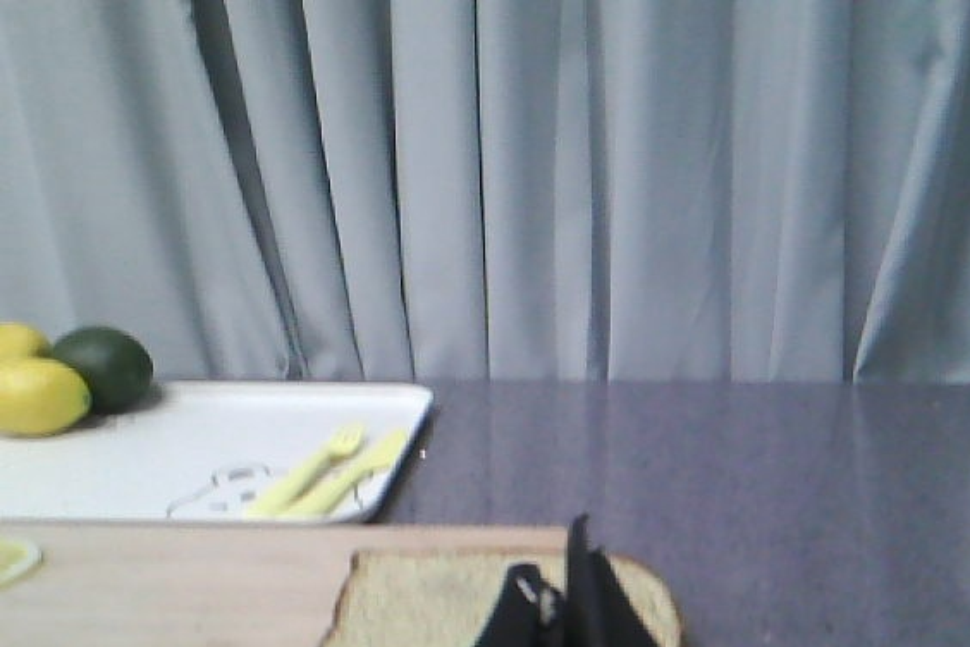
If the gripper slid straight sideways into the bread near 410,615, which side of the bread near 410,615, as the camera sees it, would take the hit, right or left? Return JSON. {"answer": "right"}
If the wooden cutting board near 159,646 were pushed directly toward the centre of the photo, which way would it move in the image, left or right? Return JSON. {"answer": "right"}
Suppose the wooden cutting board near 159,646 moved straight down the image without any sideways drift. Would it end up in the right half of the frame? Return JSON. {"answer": "no"}
